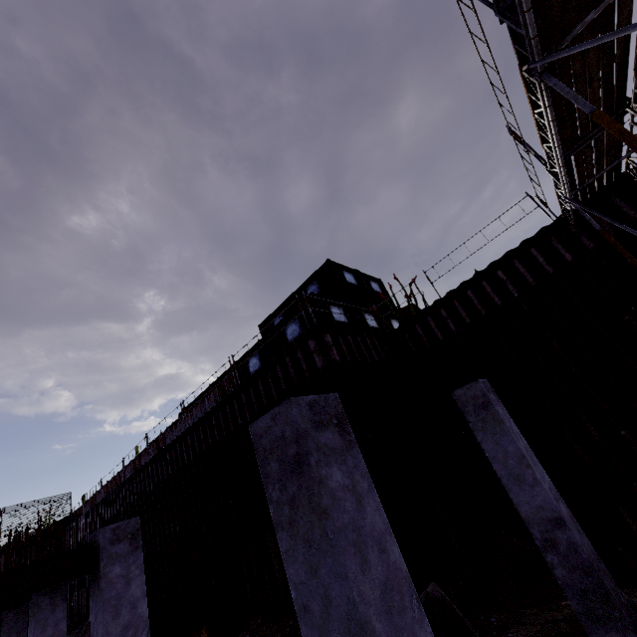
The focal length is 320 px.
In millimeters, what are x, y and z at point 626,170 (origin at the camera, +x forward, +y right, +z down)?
(7707, 7454, -3577)

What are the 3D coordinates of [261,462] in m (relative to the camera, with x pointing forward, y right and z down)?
(2.69, -0.48, 1.21)

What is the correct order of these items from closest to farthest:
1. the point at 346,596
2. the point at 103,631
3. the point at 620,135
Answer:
the point at 346,596 < the point at 620,135 < the point at 103,631

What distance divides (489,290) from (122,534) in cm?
1047

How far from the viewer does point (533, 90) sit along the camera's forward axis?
4.85 m

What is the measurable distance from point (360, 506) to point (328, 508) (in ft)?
1.11

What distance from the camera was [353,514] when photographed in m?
2.32

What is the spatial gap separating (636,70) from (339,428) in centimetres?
733

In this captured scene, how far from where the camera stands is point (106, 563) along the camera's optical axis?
4.95m

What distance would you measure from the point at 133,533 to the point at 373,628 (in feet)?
17.0

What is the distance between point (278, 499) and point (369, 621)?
95cm

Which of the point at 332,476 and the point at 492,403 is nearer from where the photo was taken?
the point at 332,476

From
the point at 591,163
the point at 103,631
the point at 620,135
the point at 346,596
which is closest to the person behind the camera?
the point at 346,596

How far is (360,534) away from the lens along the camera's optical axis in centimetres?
226

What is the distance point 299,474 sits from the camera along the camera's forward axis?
239cm

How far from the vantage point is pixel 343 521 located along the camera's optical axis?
2232mm

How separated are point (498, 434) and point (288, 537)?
5.01 metres

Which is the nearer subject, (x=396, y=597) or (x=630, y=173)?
(x=396, y=597)

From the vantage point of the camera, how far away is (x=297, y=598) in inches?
89.4

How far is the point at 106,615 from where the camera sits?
4648 millimetres

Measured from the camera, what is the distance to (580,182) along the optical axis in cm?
763

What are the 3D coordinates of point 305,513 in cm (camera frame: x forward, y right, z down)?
(231, -10, 141)
